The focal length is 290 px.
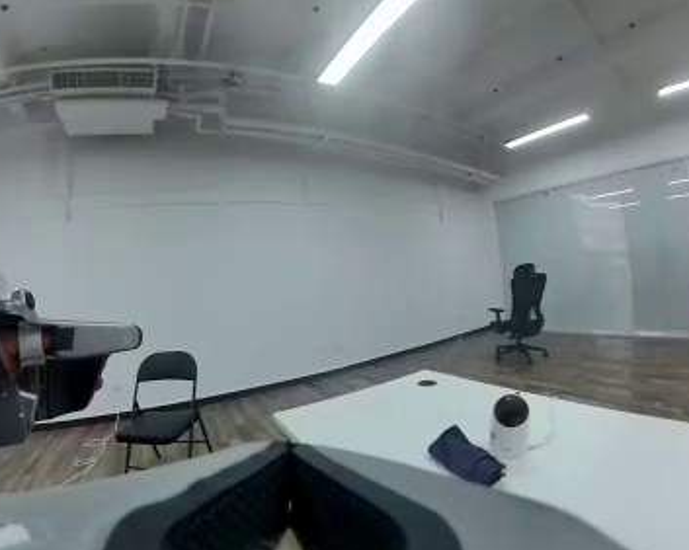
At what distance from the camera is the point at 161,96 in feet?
6.658

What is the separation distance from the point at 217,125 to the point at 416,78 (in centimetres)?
252.0

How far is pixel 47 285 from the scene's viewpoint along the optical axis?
1.850 m

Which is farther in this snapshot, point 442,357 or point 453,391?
point 442,357

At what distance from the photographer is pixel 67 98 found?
1.459 metres

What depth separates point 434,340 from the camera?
14.275ft

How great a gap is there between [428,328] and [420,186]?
82.50 inches

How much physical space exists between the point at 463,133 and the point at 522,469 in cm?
519.7

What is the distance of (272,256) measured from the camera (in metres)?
3.090

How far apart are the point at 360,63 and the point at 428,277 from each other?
9.583 ft

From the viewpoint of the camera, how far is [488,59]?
3.100 metres

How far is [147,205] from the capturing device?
95.38 inches

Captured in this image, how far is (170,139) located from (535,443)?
3.447 meters

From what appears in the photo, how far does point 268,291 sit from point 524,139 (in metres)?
3.834

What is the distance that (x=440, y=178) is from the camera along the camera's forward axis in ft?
15.280

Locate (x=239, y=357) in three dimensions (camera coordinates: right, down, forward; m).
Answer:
(-1.073, 0.854, 2.814)

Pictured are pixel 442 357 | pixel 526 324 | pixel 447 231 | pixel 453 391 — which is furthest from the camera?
pixel 447 231

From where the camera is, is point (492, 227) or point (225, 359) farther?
point (492, 227)

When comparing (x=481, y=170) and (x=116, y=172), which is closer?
(x=116, y=172)

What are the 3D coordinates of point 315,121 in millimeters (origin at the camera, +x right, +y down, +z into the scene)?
(-307, -1865, 3408)

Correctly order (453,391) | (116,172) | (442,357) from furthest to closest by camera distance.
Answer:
(442,357)
(116,172)
(453,391)

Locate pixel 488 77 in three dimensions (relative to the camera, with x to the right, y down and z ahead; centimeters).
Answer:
(194.1, -257.1, 342.7)

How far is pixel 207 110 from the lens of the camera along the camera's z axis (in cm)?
223.8
